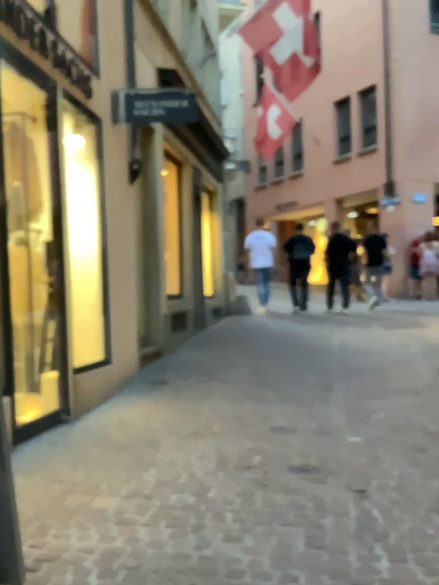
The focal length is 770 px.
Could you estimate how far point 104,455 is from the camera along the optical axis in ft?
14.9

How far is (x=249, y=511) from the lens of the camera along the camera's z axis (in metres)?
3.59

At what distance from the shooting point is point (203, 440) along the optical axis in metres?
4.90

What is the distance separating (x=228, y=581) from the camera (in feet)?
9.33

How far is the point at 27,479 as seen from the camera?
4.07 metres

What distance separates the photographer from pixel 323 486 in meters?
3.96

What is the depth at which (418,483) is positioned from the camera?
397cm

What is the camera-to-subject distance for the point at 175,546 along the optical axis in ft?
10.4
